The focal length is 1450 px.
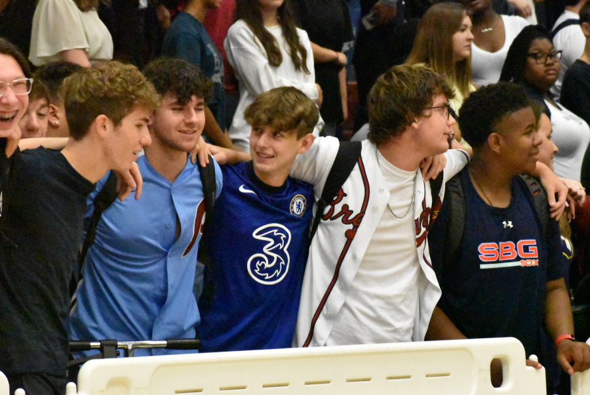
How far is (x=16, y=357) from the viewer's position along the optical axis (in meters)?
4.17

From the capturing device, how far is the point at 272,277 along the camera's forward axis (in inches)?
219

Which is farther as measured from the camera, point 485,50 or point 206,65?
point 485,50

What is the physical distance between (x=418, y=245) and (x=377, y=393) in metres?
1.60

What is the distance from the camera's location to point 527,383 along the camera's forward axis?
459 centimetres

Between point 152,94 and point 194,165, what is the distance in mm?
680

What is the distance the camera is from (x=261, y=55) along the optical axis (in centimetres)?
794

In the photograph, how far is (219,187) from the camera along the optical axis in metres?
5.67

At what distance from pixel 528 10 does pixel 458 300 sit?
6140 millimetres

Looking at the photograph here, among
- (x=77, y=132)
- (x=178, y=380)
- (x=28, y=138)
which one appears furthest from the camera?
(x=28, y=138)

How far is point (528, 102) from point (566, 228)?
899 mm

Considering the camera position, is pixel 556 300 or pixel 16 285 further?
pixel 556 300

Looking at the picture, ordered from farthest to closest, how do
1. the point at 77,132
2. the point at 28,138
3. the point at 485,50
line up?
1. the point at 485,50
2. the point at 28,138
3. the point at 77,132

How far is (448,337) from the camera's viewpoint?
6.03 meters

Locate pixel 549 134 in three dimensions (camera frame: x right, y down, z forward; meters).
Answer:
(1.31, -0.32, 7.46)

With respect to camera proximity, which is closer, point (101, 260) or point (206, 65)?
point (101, 260)

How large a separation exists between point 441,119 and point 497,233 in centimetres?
57

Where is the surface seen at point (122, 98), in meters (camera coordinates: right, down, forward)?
(-0.57, -0.33, 4.82)

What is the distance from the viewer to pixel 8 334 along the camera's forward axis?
420cm

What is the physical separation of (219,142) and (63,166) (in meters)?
3.00

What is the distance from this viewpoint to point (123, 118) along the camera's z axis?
15.9ft

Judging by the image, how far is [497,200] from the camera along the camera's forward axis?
6.35 m

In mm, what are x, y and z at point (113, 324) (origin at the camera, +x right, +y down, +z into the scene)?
(-658, 461, 5273)
